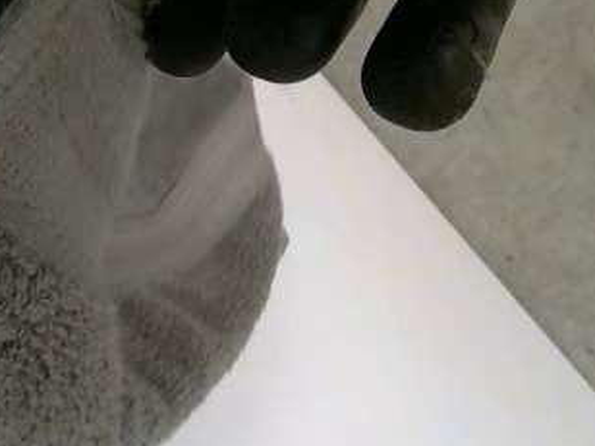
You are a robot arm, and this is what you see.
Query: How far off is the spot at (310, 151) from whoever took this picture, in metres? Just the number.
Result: 0.588
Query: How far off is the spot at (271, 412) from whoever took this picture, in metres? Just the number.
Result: 0.377
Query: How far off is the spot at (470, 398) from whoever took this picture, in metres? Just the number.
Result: 0.525
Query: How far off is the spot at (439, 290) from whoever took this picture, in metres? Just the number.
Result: 0.596
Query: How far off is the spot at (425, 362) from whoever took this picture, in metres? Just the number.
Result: 0.516
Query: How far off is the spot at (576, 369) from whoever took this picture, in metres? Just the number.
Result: 0.685
